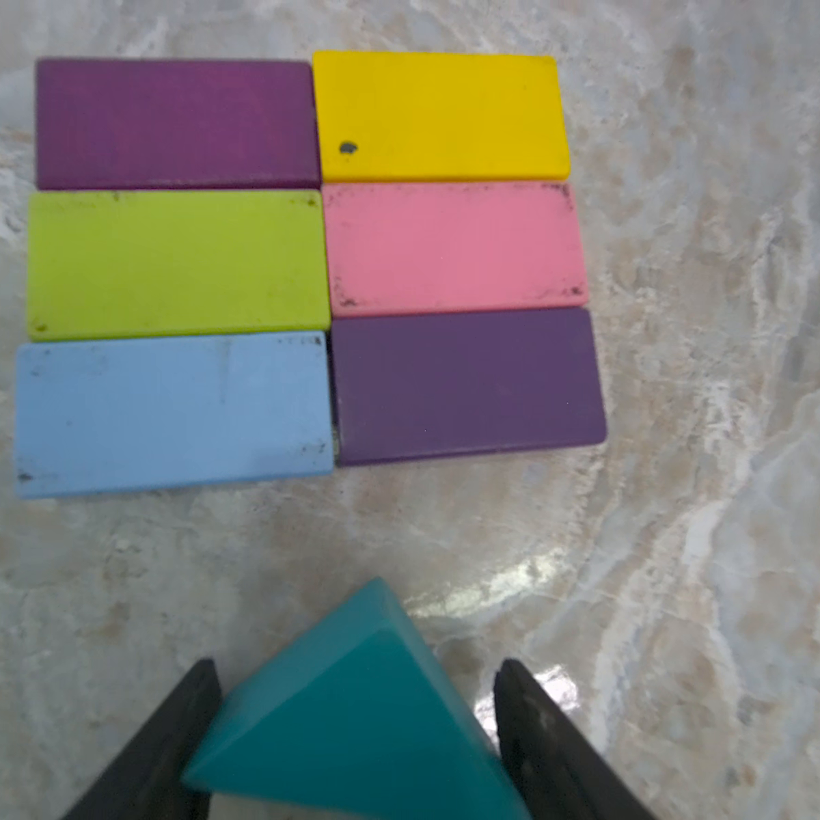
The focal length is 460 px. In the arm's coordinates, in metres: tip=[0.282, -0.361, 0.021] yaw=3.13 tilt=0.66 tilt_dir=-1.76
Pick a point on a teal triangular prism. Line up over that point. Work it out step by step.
Teal triangular prism: pixel (353, 725)
Spot straight below the gripper: (360, 676)
Error right in the image ≈ -0.004 m
Error up in the image ≈ 0.001 m
Image right, in the arm's axes = (cos(yaw), sin(yaw)) = (cos(3.13), sin(3.13)) = (-1.000, 0.012)
Image up, in the arm's axes = (-sin(yaw), cos(yaw)) = (-0.012, -1.000)
Move = error right × image right + error up × image up = -0.004 × (-1.000, 0.012) + 0.001 × (-0.012, -1.000) = (0.004, -0.001) m
New position = tip + move = (0.282, -0.361) + (0.004, -0.001) = (0.286, -0.362) m
Length of the move = √(0.004² + (-0.001)²) = 0.004 m
Lined up to begin with (within 0.02 m)? 0.004 < 0.02, so yes
